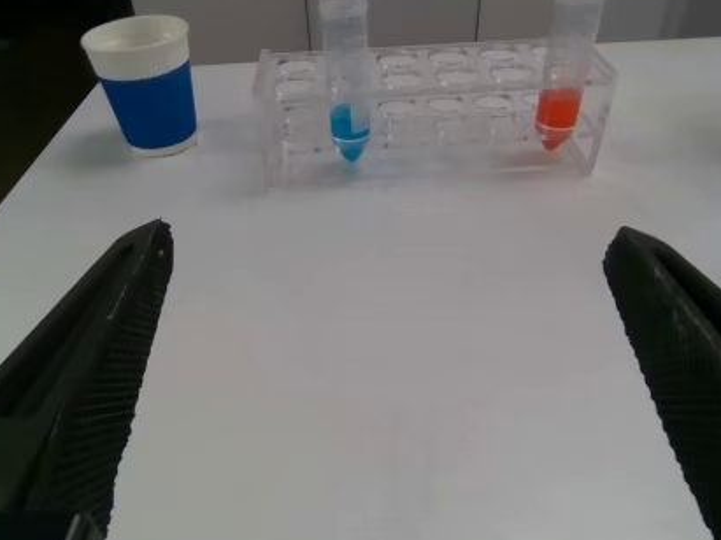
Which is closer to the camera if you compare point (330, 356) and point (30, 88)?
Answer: point (330, 356)
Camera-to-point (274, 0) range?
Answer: around 124.8 cm
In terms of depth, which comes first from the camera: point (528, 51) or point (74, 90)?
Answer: point (528, 51)
